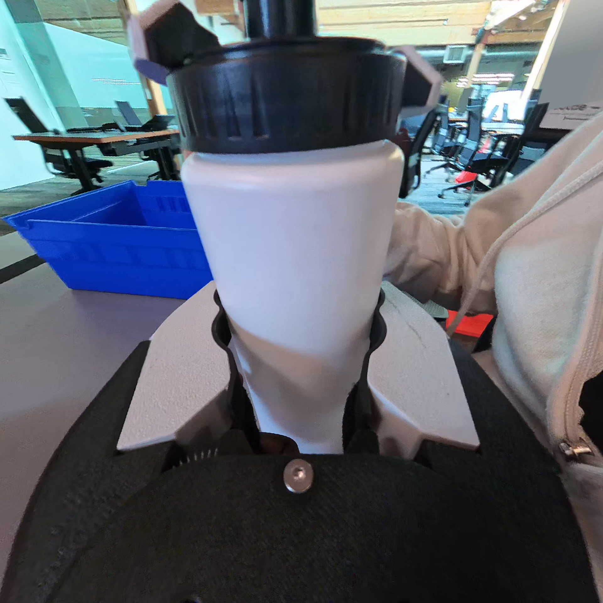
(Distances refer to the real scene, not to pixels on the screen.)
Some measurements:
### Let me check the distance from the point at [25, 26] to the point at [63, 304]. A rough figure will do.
6.09 metres

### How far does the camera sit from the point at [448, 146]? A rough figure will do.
3.59 metres

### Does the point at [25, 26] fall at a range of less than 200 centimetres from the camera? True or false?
False

